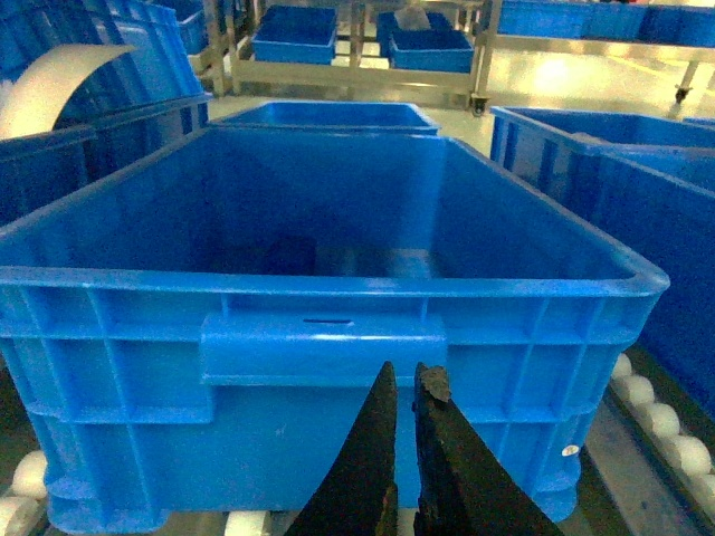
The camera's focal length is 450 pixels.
1. Of the point at 211,383 and the point at 210,455, which has the smaller depth?
point at 211,383
2. Of the point at 72,173 and the point at 164,396, which has the smaller depth?
point at 164,396
3. Of the point at 135,168 and the point at 324,305, which has the smaller depth?
point at 324,305
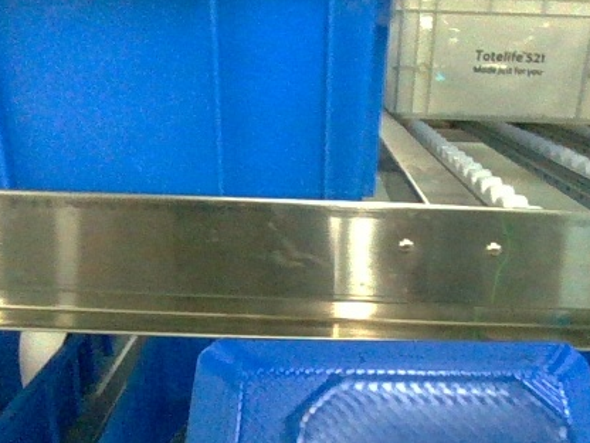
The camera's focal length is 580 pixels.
4. Of the point at 109,348 and the point at 342,75, which has the smaller depth?
point at 342,75
5. Of the point at 342,134 and the point at 528,57, which has the smaller depth?
point at 342,134
6. Of the point at 494,193 and the point at 177,131, which has the smaller depth?
point at 177,131
